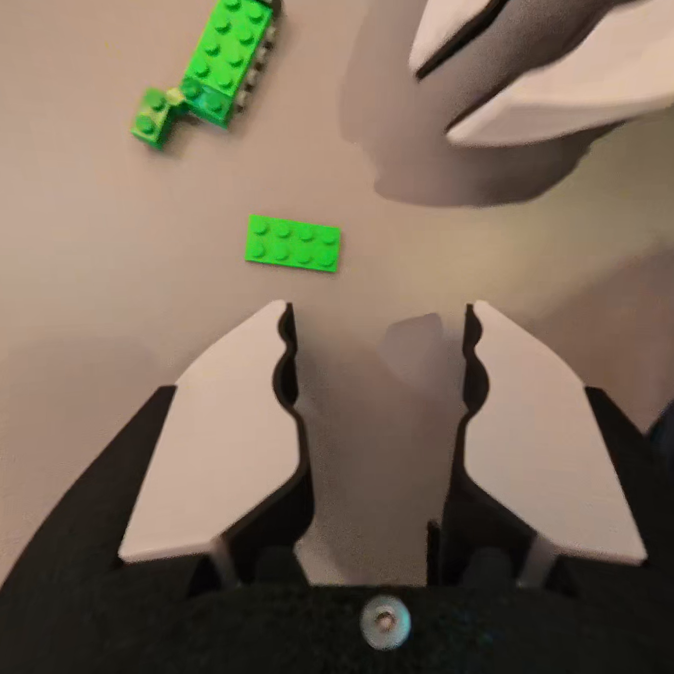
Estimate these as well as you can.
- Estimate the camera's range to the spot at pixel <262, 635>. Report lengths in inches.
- Approx. 2.0 inches
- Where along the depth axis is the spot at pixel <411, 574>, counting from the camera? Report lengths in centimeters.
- Approx. 16.3 centimeters
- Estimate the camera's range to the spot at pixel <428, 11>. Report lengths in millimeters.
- Approx. 106 millimeters
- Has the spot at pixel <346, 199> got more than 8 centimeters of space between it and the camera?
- Yes
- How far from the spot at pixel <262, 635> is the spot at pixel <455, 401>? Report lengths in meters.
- Approx. 0.125 meters
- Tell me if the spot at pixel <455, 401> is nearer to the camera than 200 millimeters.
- Yes
